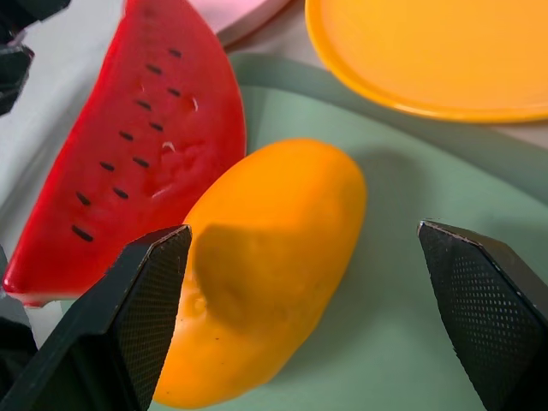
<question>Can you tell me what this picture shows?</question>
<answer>A robot gripper's open black jaws are over a green surface with a smooth yellow-orange toy fruit, a red toy watermelon slice and part of an orange plate-like object.</answer>
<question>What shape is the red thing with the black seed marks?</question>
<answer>A wedge, like a watermelon slice</answer>
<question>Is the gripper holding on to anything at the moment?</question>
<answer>No, its dark jaws are open and don't appear to be gripping anything.</answer>
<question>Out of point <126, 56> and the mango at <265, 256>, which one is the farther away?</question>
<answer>point <126, 56></answer>
